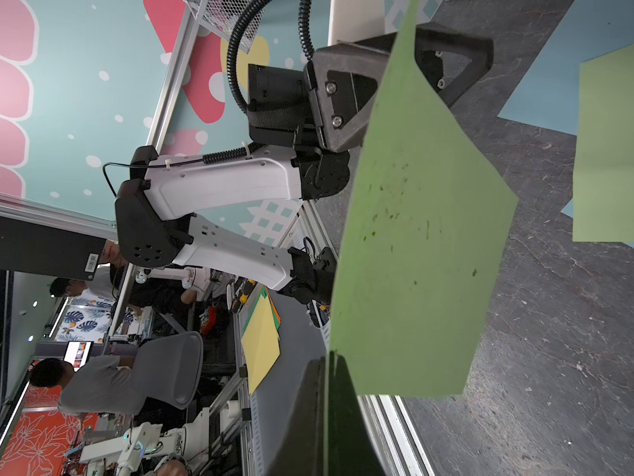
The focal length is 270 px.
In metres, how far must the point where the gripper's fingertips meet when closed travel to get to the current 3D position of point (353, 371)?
0.014

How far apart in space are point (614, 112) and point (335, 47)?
1.114 feet

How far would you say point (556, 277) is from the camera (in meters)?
0.301

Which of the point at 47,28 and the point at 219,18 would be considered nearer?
the point at 219,18

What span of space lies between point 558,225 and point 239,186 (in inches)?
15.09

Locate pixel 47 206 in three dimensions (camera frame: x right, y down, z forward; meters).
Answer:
(-0.629, -0.070, 0.628)

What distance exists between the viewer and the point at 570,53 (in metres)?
0.337

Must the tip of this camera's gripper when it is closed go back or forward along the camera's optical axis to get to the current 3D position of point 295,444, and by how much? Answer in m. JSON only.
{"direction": "back", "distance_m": 0.034}

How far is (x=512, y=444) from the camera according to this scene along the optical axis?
301mm

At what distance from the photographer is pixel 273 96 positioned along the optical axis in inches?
10.17

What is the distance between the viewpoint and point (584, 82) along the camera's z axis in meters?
0.318

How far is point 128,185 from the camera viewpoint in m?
0.293

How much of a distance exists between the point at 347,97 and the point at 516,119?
326 millimetres

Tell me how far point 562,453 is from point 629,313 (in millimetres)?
145

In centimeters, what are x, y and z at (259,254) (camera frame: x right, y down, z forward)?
(-9.5, 2.4, 44.2)

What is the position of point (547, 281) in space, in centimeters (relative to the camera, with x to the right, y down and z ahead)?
(26.8, 4.6, 30.7)

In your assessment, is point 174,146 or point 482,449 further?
point 174,146

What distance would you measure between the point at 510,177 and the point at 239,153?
14.40 inches

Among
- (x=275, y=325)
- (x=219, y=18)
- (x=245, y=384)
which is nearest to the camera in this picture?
(x=219, y=18)

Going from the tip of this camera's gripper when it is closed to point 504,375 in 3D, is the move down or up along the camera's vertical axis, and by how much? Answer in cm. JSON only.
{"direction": "down", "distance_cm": 10.5}

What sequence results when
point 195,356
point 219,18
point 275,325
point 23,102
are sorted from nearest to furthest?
point 219,18 < point 23,102 < point 275,325 < point 195,356

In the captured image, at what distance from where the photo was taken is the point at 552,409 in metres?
0.280

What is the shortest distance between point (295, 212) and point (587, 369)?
69.8 centimetres

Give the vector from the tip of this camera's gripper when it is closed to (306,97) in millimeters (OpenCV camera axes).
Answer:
(-12, -180, 168)

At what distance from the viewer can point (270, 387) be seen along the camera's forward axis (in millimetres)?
737

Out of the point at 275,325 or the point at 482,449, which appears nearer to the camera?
the point at 482,449

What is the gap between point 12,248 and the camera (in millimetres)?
683
